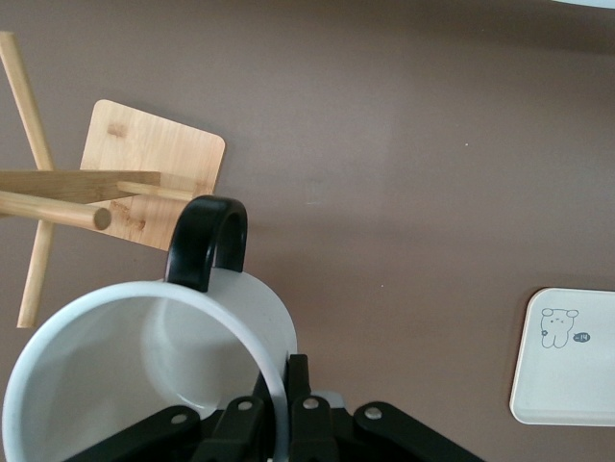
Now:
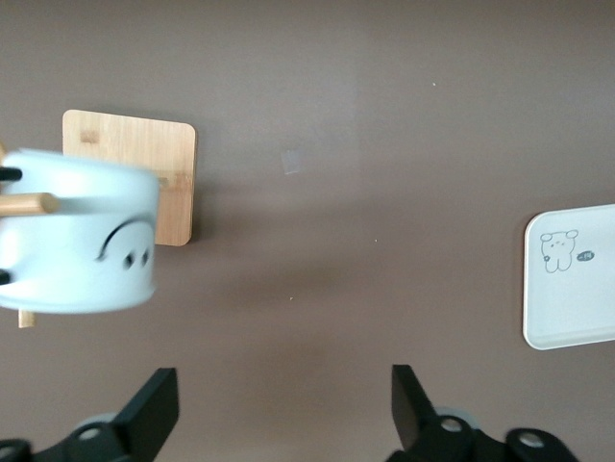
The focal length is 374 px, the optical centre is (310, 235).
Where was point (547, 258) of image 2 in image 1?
[544, 333]
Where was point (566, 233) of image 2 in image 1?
[567, 311]
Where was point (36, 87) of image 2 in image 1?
[74, 70]
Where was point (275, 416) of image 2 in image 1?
hidden
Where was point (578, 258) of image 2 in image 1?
[575, 338]
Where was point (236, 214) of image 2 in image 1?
[249, 234]
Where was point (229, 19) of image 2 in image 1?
[280, 43]
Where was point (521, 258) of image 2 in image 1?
[519, 328]
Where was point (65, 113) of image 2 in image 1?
[98, 101]
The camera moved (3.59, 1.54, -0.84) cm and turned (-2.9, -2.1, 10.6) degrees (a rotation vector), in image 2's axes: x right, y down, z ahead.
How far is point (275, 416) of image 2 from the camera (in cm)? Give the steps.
Match in image 1: hidden, so can't triangulate
Depth ≈ 56.6 cm
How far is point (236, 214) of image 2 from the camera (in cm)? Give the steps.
Match in image 1: (249, 234)
Lens distortion: small
Without the rotation = (249, 234) rotated by (2.9, 2.1, -10.6) degrees = (262, 225)
Parallax in x = 262 - 236 = 26 px
Pixels from centre = 262 - 310 = -48 px
Depth = (focal length · move right - pixels from centre · move ahead) / parallax = (374 · 3.59 - (-48) · (-0.84)) / 26 = (1342.66 - 40.32) / 26 = 1302.34 / 26 = 50.1 cm
